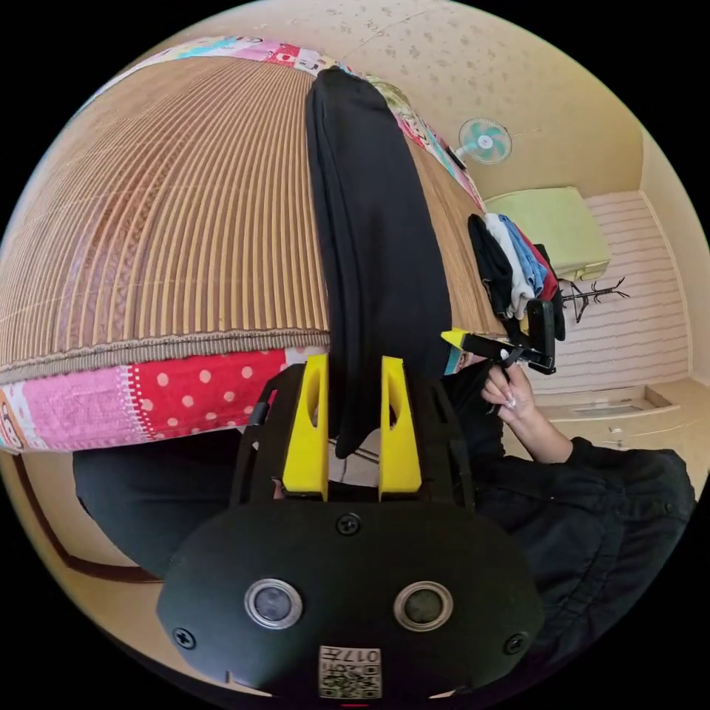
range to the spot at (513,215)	137cm
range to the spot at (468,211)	67cm
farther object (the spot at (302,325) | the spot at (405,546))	the spot at (302,325)
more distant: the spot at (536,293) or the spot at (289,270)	the spot at (536,293)
